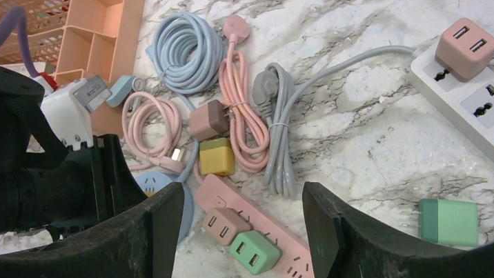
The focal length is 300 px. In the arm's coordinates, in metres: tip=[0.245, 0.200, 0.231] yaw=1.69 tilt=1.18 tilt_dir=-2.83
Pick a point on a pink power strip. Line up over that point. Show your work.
Pink power strip: pixel (217, 194)
Spot straight below the gripper: (329, 212)
Error right in the image ~ -0.129 m
Error up in the image ~ 0.025 m
Image right, in the arm's axes = (cos(yaw), sin(yaw)) = (cos(1.69), sin(1.69)) = (-0.119, 0.993)
Image up, in the arm's axes = (-sin(yaw), cos(yaw)) = (-0.993, -0.119)
Move = error right * image right + error up * image up = -0.129 * (-0.119, 0.993) + 0.025 * (-0.993, -0.119) = (-0.009, -0.131) m
Goal = tip + move = (0.245, 0.200) + (-0.009, -0.131) = (0.236, 0.069) m
Distance to move = sqrt((-0.009)**2 + (-0.131)**2) = 0.131 m
Lined up already (within 0.02 m)? 0.131 >= 0.02, so no
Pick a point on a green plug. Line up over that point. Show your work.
Green plug: pixel (256, 252)
Spot straight below the gripper: (329, 212)
Error right in the image ~ -0.058 m
Error up in the image ~ -0.041 m
Image right, in the arm's axes = (cos(yaw), sin(yaw)) = (cos(1.69), sin(1.69)) = (-0.119, 0.993)
Image up, in the arm's axes = (-sin(yaw), cos(yaw)) = (-0.993, -0.119)
Move = error right * image right + error up * image up = -0.058 * (-0.119, 0.993) + (-0.041) * (-0.993, -0.119) = (0.048, -0.053) m
Goal = tip + move = (0.245, 0.200) + (0.048, -0.053) = (0.293, 0.147) m
Distance to move = sqrt(0.048**2 + (-0.053)**2) = 0.072 m
Lined up already (within 0.02 m)? 0.072 >= 0.02, so no
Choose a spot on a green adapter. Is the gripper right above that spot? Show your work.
Green adapter: pixel (449, 216)
Spot straight below the gripper: (329, 212)
Error right in the image ~ 0.115 m
Error up in the image ~ -0.010 m
Image right, in the arm's axes = (cos(yaw), sin(yaw)) = (cos(1.69), sin(1.69)) = (-0.119, 0.993)
Image up, in the arm's axes = (-sin(yaw), cos(yaw)) = (-0.993, -0.119)
Move = error right * image right + error up * image up = 0.115 * (-0.119, 0.993) + (-0.010) * (-0.993, -0.119) = (-0.004, 0.115) m
Goal = tip + move = (0.245, 0.200) + (-0.004, 0.115) = (0.241, 0.315) m
Distance to move = sqrt((-0.004)**2 + 0.115**2) = 0.115 m
Lined up (within 0.02 m)? 0.115 >= 0.02, so no
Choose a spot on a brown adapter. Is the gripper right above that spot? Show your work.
Brown adapter: pixel (209, 121)
Spot straight below the gripper: (329, 212)
Error right in the image ~ -0.132 m
Error up in the image ~ 0.114 m
Image right, in the arm's axes = (cos(yaw), sin(yaw)) = (cos(1.69), sin(1.69)) = (-0.119, 0.993)
Image up, in the arm's axes = (-sin(yaw), cos(yaw)) = (-0.993, -0.119)
Move = error right * image right + error up * image up = -0.132 * (-0.119, 0.993) + 0.114 * (-0.993, -0.119) = (-0.097, -0.145) m
Goal = tip + move = (0.245, 0.200) + (-0.097, -0.145) = (0.148, 0.055) m
Distance to move = sqrt((-0.097)**2 + (-0.145)**2) = 0.174 m
Lined up (within 0.02 m)? 0.174 >= 0.02, so no
